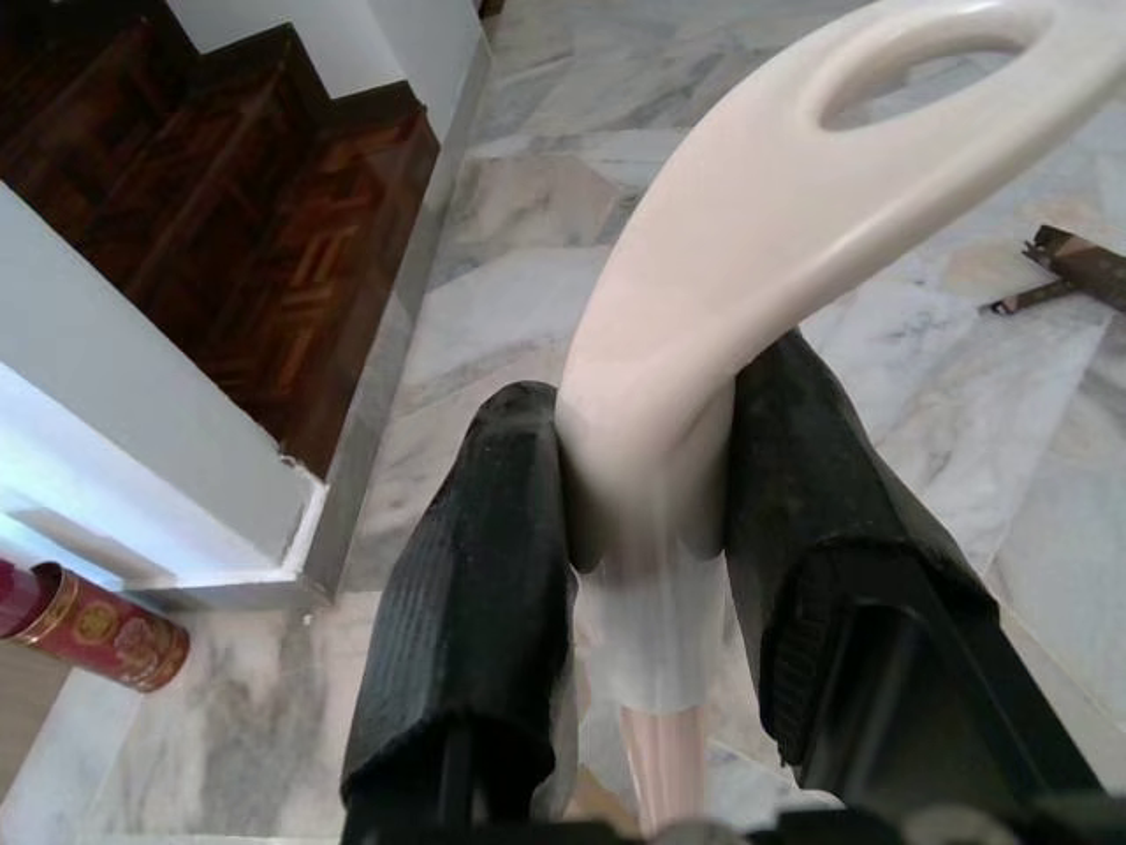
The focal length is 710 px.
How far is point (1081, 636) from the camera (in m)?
0.719
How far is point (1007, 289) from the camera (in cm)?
98.0
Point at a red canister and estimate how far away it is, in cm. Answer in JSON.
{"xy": [60, 615], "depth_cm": 86.7}
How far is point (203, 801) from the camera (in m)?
0.882
